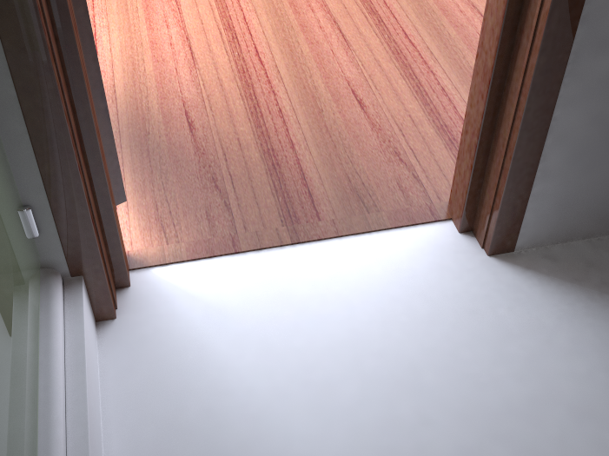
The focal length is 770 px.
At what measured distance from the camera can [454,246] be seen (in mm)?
1598

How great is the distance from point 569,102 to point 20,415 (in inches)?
39.8

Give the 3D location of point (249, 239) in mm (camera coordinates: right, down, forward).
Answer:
(-114, 24, 1600)

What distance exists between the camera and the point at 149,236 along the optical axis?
5.26 feet

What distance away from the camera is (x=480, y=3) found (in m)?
2.35

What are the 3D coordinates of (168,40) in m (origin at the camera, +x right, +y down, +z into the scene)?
(-0.38, -0.53, 2.18)

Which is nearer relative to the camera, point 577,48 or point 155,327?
point 577,48

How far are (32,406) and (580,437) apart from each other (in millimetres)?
865

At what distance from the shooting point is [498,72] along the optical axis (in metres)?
1.36

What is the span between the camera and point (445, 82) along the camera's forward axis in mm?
2036

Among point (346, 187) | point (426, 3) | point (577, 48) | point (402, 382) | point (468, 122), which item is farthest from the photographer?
point (426, 3)

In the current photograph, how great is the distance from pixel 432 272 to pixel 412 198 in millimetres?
219

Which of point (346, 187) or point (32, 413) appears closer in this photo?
point (32, 413)

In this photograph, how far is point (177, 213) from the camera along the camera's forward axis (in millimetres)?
1656

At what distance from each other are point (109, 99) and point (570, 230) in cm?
116

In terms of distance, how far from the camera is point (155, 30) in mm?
2219

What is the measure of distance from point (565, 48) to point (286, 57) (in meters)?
1.00

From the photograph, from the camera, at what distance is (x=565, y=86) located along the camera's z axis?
1318 millimetres

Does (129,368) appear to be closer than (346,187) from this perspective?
Yes

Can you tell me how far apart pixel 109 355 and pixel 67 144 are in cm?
42

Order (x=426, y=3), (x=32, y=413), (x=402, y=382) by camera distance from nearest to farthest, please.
1. (x=32, y=413)
2. (x=402, y=382)
3. (x=426, y=3)

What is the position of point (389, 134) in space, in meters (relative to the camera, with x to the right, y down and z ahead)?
(0.21, -0.23, 1.87)

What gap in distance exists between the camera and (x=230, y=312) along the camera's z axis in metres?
1.46
